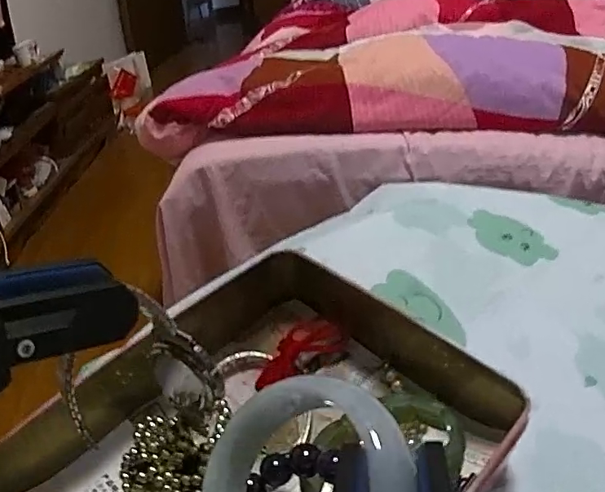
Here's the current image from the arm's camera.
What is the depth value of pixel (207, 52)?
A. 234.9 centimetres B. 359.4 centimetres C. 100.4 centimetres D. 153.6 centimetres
B.

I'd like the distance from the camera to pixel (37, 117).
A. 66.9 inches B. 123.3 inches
A.

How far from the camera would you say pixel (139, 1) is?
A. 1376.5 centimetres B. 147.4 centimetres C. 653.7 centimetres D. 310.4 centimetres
D.

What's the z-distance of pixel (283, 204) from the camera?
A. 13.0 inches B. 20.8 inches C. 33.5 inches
C.

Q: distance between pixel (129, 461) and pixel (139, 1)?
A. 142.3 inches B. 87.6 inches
A.

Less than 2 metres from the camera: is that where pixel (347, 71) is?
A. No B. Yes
B.

